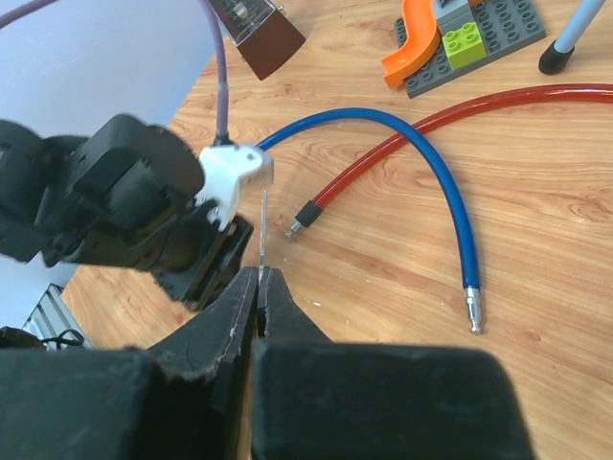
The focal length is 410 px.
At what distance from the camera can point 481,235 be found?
1.100ft

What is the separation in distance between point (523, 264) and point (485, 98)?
6.34 inches

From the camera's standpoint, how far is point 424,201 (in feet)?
1.242

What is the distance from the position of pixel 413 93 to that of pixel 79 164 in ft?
1.095

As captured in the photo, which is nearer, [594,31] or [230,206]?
[230,206]

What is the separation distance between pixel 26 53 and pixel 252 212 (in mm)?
489

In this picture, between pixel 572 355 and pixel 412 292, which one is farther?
pixel 412 292

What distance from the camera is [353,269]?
38.7 cm

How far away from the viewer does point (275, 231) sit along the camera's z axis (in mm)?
469

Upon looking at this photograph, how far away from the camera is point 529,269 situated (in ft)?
1.000

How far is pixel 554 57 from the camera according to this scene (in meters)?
0.349

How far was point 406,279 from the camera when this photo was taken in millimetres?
353

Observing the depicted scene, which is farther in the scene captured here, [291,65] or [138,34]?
[138,34]

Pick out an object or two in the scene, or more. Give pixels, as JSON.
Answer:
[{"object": "key", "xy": [263, 226]}]

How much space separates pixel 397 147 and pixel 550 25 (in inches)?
6.69

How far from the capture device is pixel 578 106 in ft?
1.114

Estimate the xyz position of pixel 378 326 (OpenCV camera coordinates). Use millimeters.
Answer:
(59, 80, 348)

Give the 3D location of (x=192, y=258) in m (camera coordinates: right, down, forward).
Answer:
(-0.099, 0.024, 0.347)
